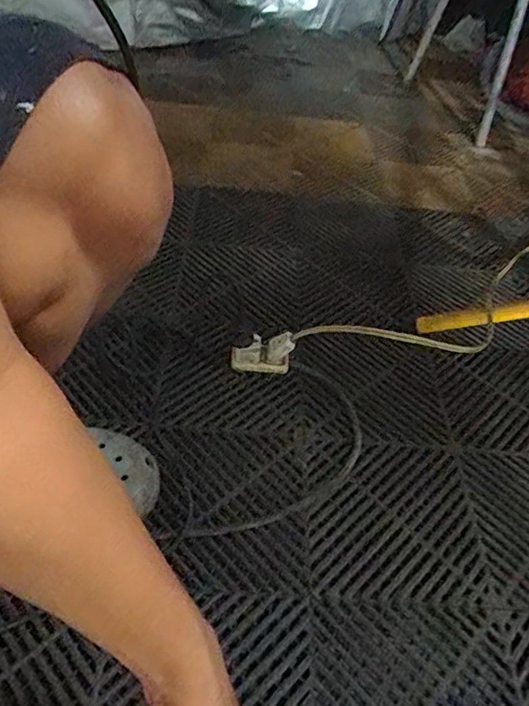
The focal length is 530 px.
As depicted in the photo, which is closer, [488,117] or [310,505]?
[310,505]

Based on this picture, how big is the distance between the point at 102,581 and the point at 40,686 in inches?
10.34

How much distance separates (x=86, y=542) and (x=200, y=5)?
170.5cm

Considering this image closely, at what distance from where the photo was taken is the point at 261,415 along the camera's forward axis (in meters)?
0.693

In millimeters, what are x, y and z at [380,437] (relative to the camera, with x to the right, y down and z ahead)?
(154, 112, 695)

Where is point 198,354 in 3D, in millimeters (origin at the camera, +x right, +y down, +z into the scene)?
(-95, 2, 752)

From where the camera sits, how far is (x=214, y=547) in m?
0.575

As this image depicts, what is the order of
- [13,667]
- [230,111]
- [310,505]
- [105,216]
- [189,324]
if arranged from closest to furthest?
[105,216] → [13,667] → [310,505] → [189,324] → [230,111]

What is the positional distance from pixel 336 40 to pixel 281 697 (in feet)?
5.655

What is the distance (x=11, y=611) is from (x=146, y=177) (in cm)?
44.6

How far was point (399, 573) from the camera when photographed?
572 millimetres

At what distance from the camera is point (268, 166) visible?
3.931 ft

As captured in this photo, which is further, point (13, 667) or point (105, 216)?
point (13, 667)

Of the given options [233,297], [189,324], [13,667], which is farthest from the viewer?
[233,297]

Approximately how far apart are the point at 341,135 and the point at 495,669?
1.165 meters

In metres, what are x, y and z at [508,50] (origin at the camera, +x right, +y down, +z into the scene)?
(0.605, -0.749, 1.303)

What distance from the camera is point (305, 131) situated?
132.8cm

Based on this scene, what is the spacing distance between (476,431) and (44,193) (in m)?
0.630

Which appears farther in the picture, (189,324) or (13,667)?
(189,324)

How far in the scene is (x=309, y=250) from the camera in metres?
0.971

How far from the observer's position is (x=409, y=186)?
117.5 centimetres

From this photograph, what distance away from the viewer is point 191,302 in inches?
33.12

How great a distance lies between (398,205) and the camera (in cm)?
110.2
